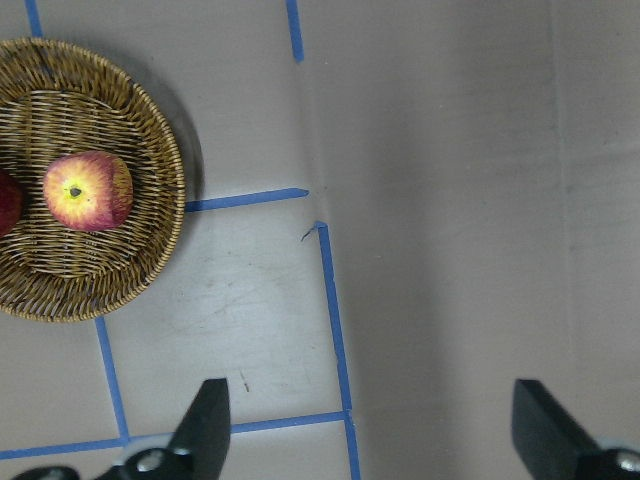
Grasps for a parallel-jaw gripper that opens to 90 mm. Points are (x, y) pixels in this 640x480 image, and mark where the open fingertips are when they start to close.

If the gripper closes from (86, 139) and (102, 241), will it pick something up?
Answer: Yes

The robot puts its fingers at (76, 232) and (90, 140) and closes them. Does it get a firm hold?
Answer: Yes

